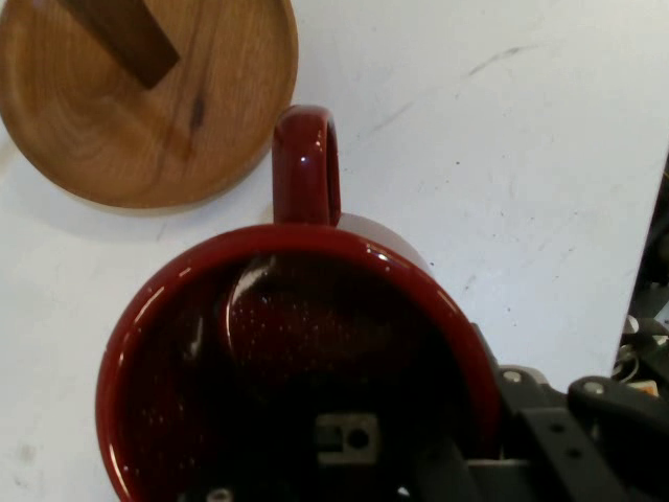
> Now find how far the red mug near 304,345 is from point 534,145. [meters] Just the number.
0.188
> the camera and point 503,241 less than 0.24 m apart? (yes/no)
no
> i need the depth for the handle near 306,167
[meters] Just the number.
0.151
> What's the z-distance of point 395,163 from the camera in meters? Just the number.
0.317
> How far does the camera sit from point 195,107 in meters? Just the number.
0.319
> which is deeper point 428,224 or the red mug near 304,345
point 428,224
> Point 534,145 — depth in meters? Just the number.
0.315
